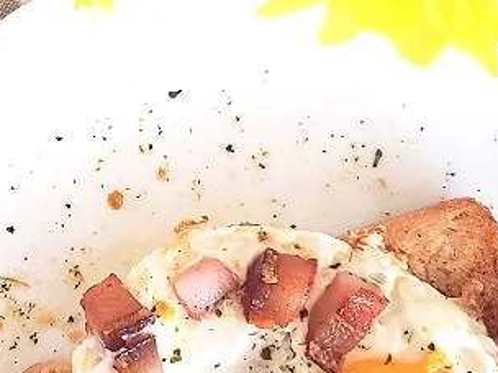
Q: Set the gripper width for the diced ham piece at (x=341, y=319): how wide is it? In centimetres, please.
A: 1.2 centimetres
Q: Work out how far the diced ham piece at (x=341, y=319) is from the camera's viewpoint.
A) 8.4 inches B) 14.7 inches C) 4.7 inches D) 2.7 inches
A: B)
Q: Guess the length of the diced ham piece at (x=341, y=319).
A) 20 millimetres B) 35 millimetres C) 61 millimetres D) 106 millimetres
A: A)
